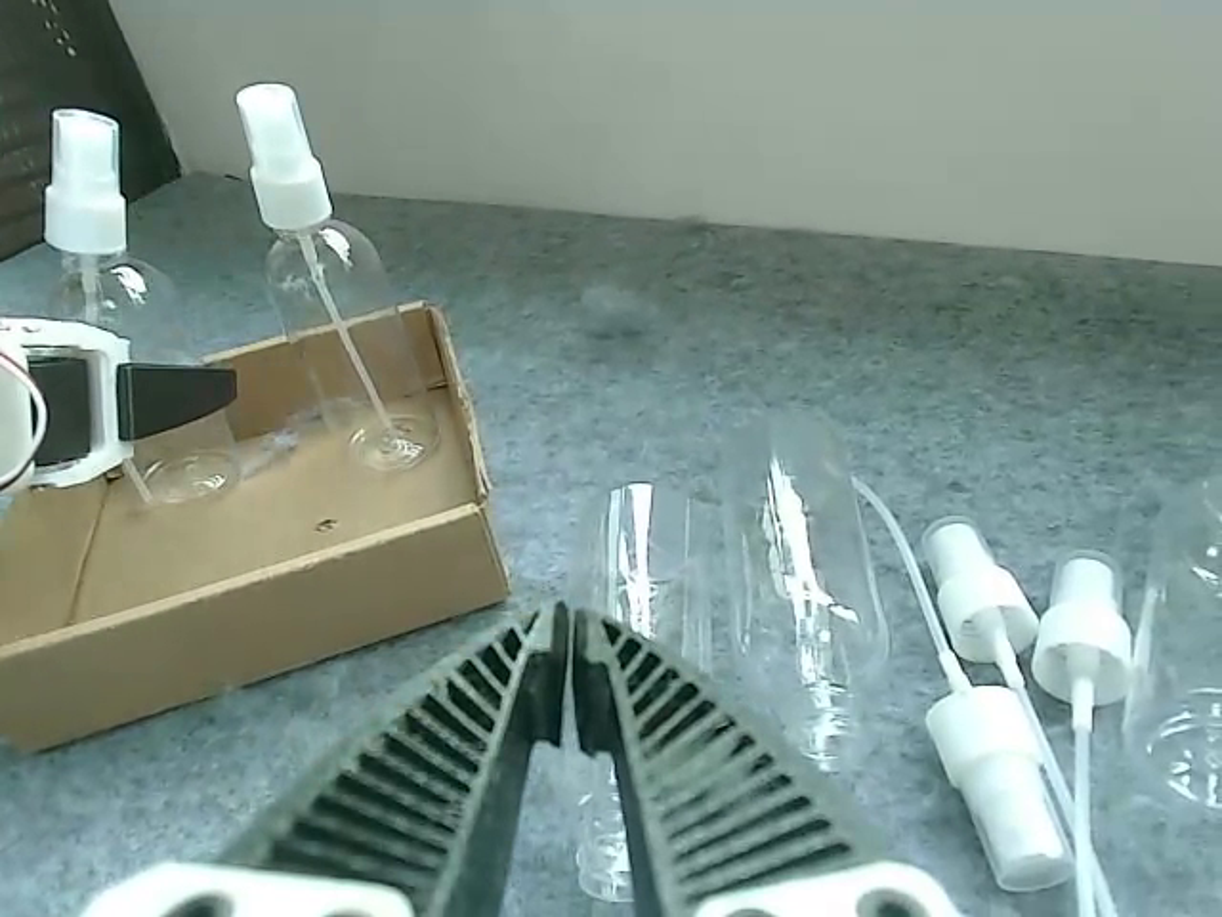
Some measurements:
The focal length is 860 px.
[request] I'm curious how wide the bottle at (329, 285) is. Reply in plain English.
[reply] I'd say 3.9 cm.
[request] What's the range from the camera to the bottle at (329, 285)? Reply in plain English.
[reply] It's roughly 29.8 cm from the lens.
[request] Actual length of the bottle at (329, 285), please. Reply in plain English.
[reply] I'd guess 14.5 cm.
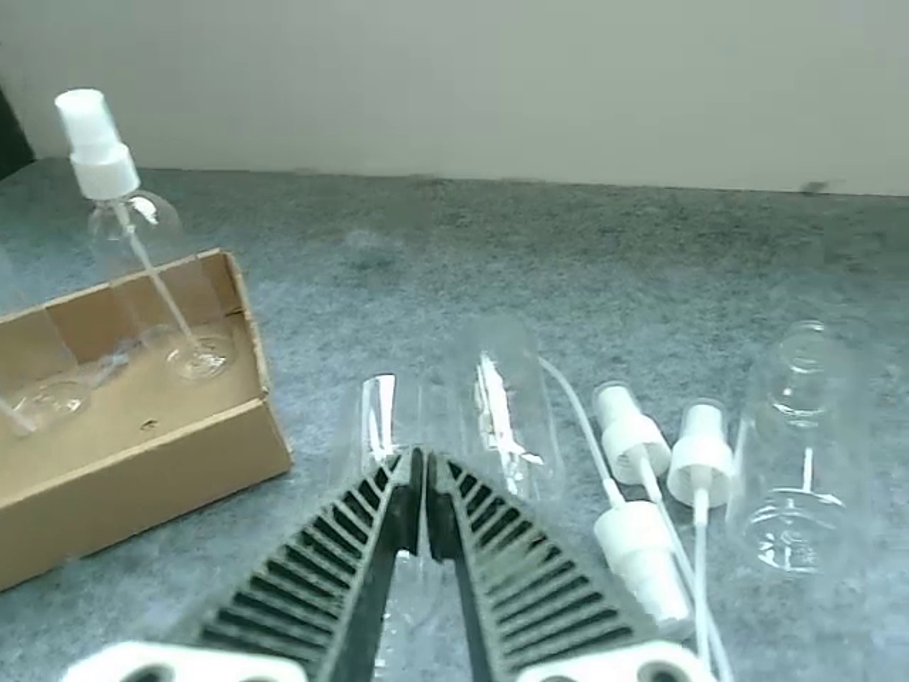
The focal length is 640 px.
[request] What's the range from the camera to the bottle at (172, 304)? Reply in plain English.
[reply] It's roughly 31.1 cm from the lens.
